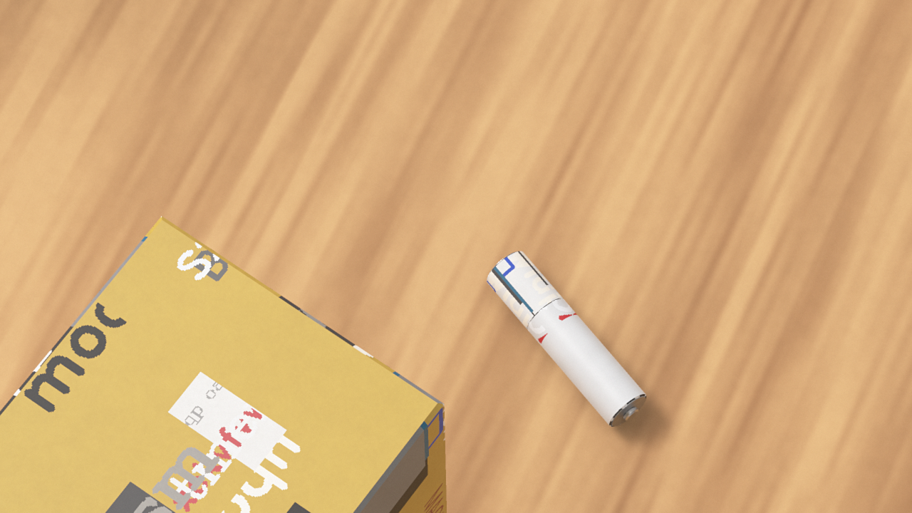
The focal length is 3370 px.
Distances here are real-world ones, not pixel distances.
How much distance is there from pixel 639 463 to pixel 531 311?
41mm

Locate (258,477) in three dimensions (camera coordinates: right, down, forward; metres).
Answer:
(-0.033, 0.037, 0.560)

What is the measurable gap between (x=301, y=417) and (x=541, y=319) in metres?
0.18

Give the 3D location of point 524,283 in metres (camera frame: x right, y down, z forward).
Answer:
(0.015, 0.006, 0.742)

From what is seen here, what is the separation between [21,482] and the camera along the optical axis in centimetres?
56.0

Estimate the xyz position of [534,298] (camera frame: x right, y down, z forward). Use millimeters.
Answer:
(17, 9, 741)

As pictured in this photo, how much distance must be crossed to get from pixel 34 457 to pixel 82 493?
0.034 feet

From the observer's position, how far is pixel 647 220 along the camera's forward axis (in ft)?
2.49

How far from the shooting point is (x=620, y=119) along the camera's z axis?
77.0 centimetres

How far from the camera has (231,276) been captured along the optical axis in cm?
57.5

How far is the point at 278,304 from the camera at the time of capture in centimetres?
57.3

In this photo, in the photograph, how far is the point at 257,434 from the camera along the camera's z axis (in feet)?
1.85

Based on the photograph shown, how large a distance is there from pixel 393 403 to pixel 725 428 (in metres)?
0.19

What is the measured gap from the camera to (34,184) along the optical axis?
76.4cm

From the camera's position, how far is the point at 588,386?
734mm

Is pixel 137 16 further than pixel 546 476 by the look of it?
Yes

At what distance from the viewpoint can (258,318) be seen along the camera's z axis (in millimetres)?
572

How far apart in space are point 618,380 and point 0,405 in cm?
13.6

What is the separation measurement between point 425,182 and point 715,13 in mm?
80
